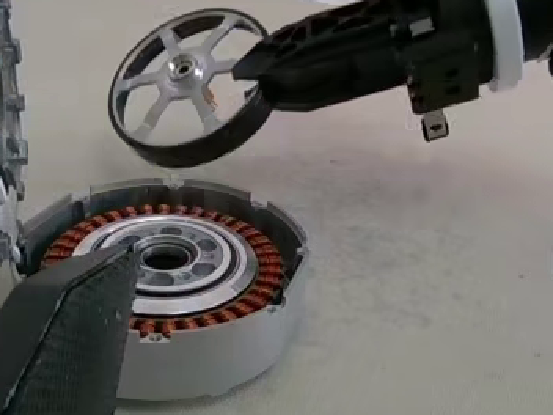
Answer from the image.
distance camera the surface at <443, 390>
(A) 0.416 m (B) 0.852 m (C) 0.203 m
C
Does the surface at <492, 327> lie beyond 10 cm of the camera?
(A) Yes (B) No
A
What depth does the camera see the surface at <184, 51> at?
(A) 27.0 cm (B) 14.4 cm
A
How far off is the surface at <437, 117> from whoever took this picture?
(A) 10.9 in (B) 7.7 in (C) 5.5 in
A
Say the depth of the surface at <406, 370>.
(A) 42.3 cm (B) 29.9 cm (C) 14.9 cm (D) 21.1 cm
D
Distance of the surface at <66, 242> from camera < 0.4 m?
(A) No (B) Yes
B
